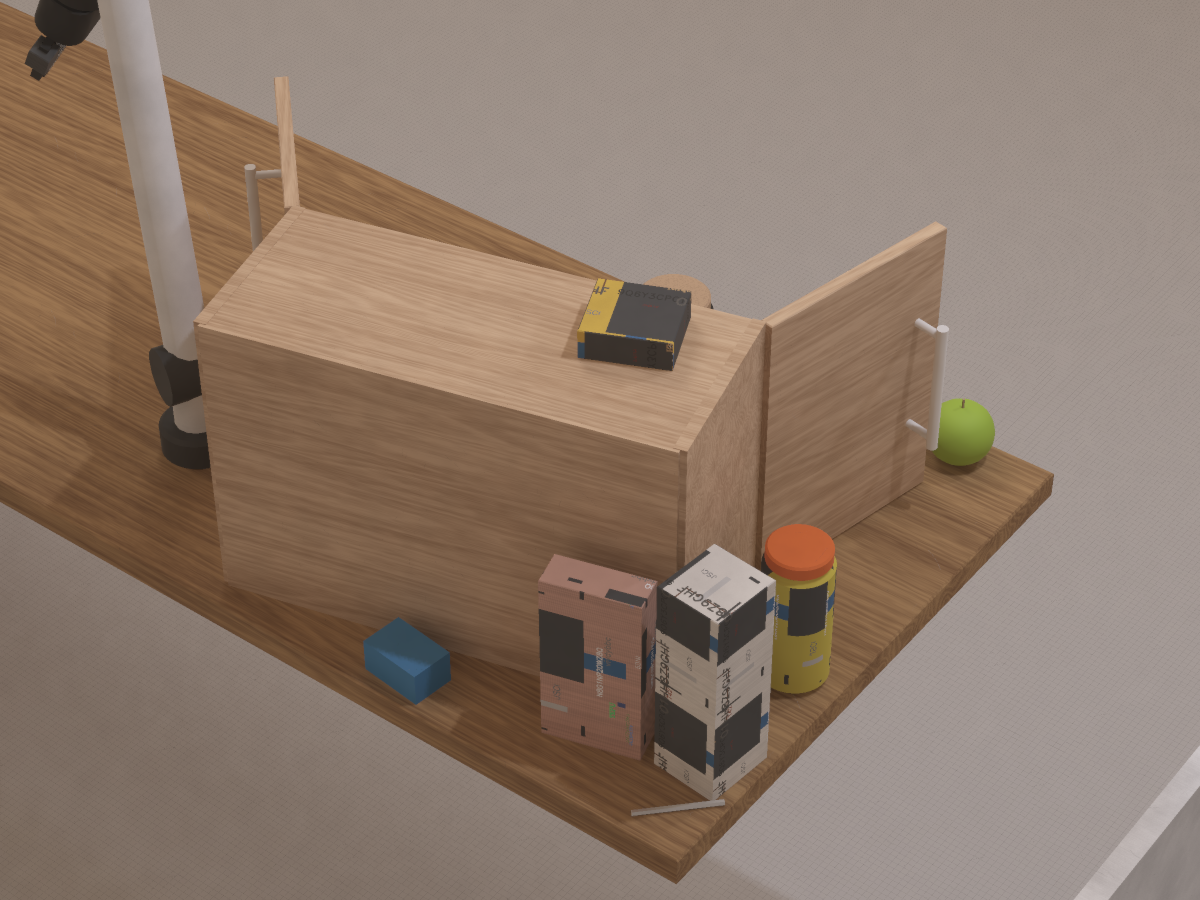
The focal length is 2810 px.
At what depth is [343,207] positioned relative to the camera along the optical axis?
3021 millimetres

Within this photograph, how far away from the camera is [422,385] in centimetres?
231.1

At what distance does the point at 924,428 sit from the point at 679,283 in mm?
309

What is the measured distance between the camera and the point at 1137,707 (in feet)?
11.84

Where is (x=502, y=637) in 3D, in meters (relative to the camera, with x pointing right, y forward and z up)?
(-0.085, 2.462, -0.164)

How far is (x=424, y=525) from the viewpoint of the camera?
2.41m

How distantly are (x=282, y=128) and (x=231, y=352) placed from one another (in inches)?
12.28

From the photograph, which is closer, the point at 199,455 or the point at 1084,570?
the point at 199,455

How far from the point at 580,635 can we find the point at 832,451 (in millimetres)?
341

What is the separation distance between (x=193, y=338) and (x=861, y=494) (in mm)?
637

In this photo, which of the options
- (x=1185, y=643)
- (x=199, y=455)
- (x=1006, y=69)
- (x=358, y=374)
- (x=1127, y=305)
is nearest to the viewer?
(x=358, y=374)

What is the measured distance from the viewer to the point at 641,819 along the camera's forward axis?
7.693 feet

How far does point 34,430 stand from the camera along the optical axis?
2735 mm

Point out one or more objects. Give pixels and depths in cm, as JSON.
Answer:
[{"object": "box", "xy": [634, 324], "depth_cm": 232.5}]

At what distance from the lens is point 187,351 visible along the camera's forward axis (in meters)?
2.62

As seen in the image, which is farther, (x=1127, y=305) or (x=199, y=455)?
(x=1127, y=305)

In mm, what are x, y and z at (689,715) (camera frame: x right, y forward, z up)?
(74, 2318, -219)

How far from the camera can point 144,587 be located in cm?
378.7
